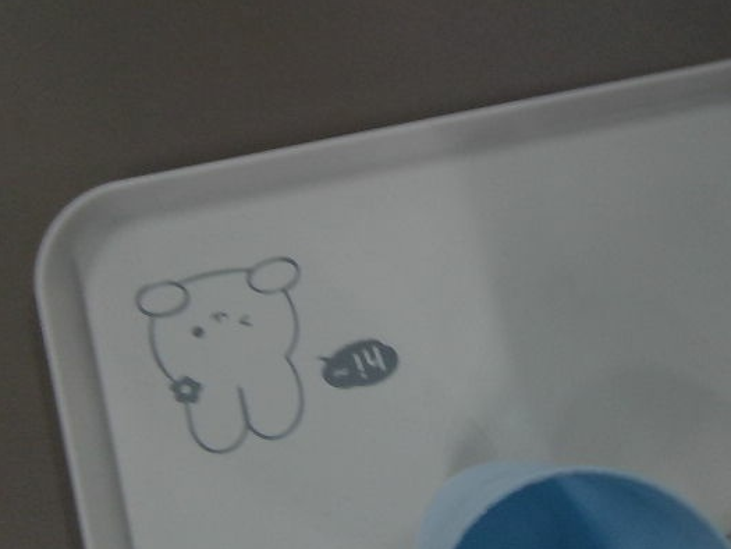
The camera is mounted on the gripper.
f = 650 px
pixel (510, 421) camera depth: 9.4 in.
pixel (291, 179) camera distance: 9.6 in.
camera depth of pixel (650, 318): 9.7 in.
